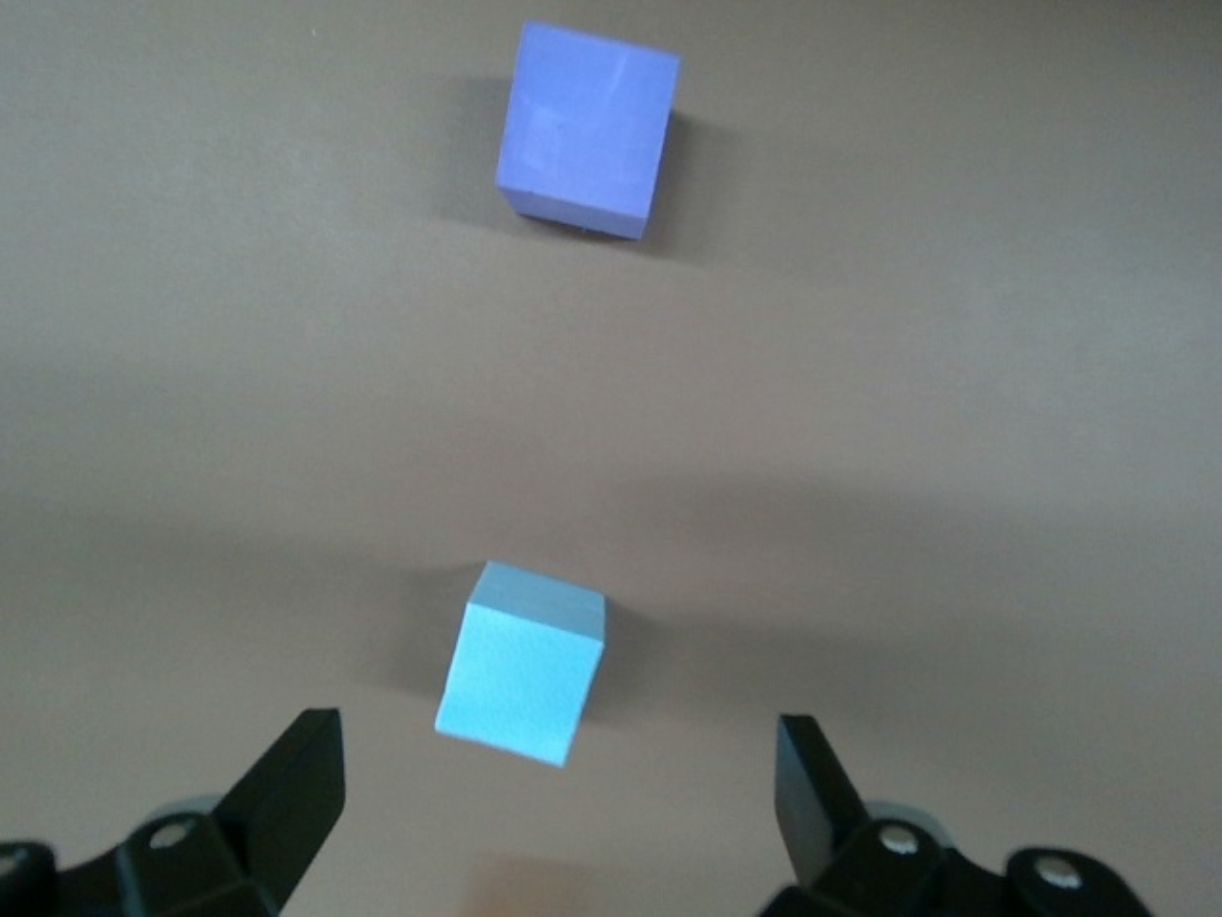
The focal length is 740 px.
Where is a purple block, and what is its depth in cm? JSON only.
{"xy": [587, 127], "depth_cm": 27.6}
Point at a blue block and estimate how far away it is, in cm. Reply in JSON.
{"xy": [522, 658], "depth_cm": 31.0}
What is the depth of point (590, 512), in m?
0.362
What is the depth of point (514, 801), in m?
0.387
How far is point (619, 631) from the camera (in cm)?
37.3
